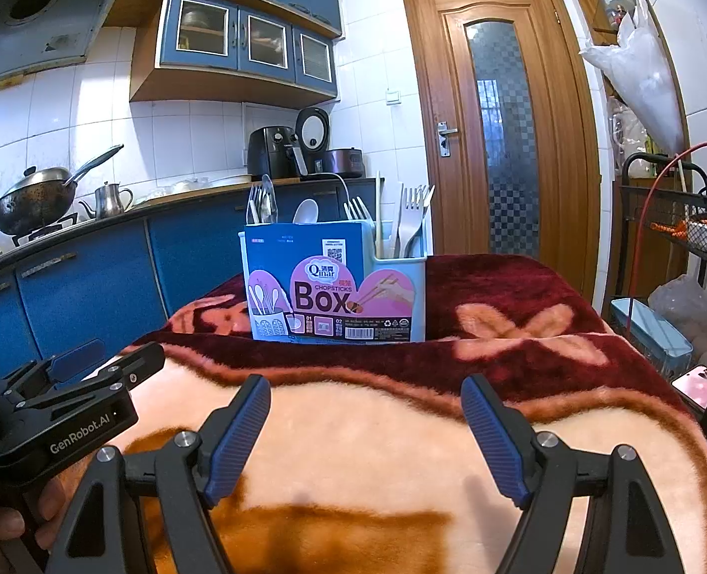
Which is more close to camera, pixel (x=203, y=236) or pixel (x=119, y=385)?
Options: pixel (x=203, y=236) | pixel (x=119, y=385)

pixel (x=119, y=385)

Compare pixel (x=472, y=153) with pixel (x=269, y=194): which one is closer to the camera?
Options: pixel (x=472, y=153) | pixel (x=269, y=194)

pixel (x=269, y=194)

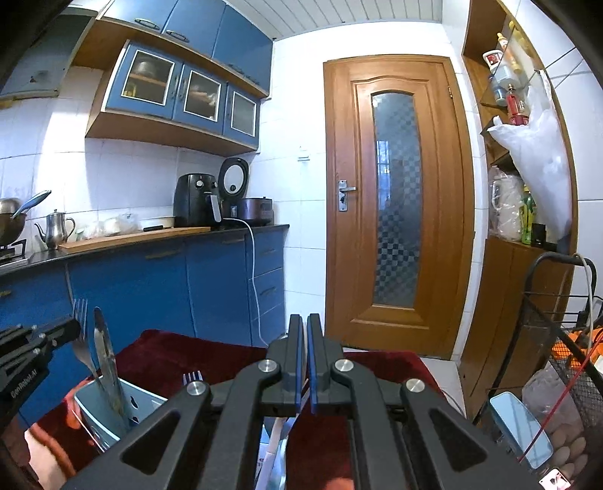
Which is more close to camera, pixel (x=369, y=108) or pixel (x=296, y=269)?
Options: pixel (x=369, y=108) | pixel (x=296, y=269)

pixel (x=369, y=108)

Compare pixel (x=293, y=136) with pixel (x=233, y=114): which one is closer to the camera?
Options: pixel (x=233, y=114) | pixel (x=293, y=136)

pixel (x=233, y=114)

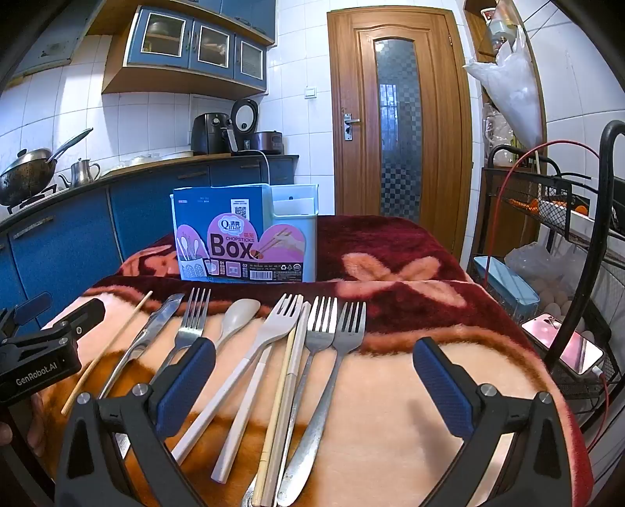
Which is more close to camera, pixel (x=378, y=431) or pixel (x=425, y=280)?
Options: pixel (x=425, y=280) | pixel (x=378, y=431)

pixel (x=378, y=431)

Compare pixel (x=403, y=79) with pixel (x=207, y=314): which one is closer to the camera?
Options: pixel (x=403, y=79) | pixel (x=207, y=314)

pixel (x=207, y=314)

